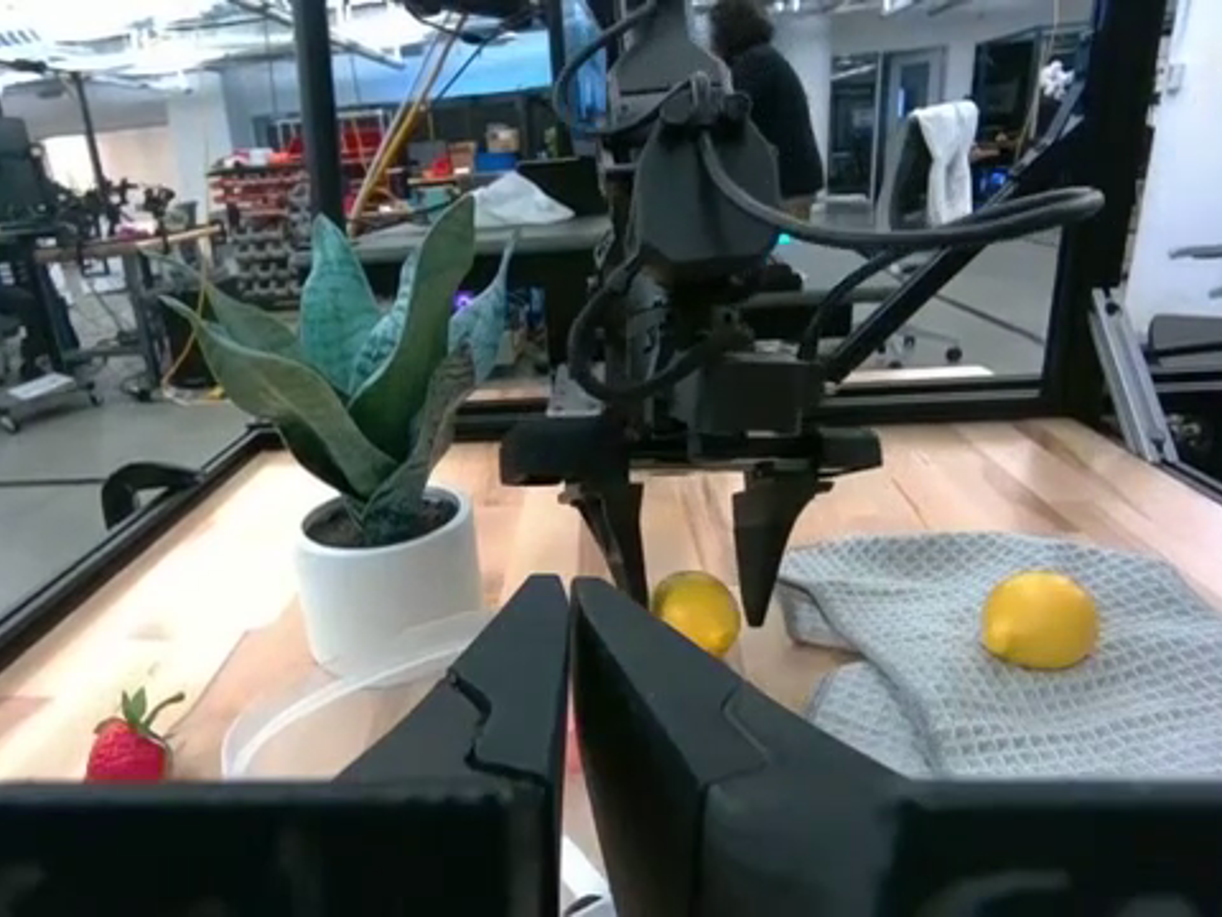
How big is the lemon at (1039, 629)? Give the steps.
True size: about 4.2 cm
Opposite edges: (1039, 571), (1039, 668)
Size in the image = 668 - 571 = 97 px
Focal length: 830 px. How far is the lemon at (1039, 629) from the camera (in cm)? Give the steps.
Distance from the camera = focal length * true size / size in the image = 830 * 4.2 / 97 = 35.9 cm
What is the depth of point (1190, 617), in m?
0.378
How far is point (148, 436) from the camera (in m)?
3.349
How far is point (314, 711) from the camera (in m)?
0.376
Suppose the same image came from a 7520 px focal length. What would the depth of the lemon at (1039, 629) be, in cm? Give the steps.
Distance from the camera = focal length * true size / size in the image = 7520 * 4.2 / 97 = 325.6 cm
